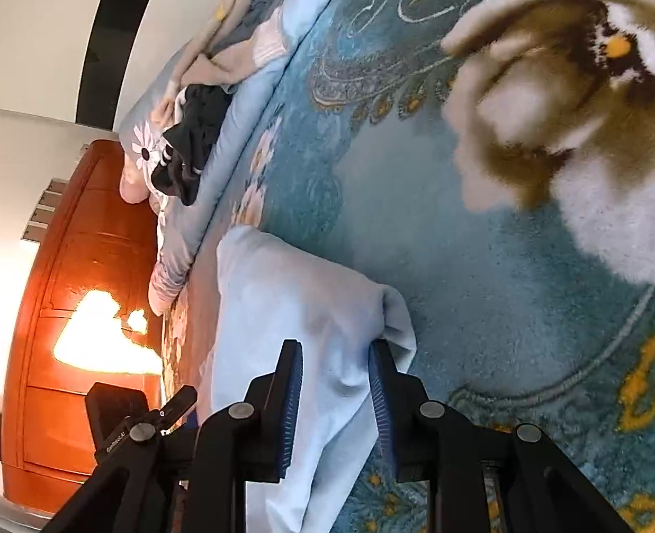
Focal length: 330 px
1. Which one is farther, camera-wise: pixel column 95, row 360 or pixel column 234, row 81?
pixel column 95, row 360
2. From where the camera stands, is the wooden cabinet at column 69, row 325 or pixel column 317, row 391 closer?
pixel column 317, row 391
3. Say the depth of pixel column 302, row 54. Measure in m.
approximately 0.344m
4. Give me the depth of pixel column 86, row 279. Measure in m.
approximately 0.984m
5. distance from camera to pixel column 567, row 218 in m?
approximately 0.076m
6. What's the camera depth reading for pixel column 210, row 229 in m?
approximately 0.594m
